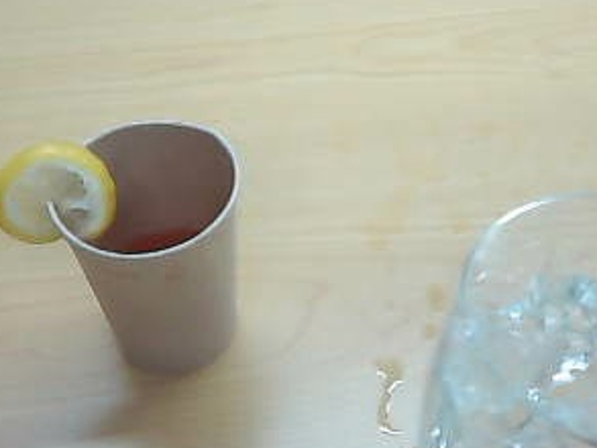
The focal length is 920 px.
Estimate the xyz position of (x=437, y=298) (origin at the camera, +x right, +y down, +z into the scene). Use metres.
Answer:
(0.066, 0.035, 0.438)

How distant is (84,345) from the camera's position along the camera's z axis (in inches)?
16.95

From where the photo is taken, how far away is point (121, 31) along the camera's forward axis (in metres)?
0.59

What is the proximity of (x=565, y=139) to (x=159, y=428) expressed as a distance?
0.882ft

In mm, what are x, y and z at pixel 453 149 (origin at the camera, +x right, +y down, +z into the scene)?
(86, -41, 507)

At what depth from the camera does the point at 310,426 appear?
395mm

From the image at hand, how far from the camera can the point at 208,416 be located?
0.40m

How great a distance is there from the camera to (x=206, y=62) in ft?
1.87

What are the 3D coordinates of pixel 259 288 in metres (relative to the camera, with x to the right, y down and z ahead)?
(-0.018, 0.031, 0.447)

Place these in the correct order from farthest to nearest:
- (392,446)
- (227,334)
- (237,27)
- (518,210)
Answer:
(237,27)
(518,210)
(227,334)
(392,446)

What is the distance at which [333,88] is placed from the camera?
1.796 feet

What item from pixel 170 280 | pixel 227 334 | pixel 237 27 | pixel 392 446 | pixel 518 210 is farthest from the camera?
pixel 237 27

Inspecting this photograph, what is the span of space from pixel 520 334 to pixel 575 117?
0.16 m

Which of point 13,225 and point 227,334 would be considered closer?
point 13,225

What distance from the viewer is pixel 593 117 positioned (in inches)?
20.44

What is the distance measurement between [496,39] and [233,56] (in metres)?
0.17

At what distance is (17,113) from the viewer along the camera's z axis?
0.54 meters

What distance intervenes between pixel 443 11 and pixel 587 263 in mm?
224

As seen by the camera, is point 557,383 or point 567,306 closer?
point 557,383

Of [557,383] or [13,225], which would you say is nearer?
[13,225]

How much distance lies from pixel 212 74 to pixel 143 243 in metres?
0.17

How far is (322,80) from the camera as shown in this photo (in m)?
0.55

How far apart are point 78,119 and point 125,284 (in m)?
0.21
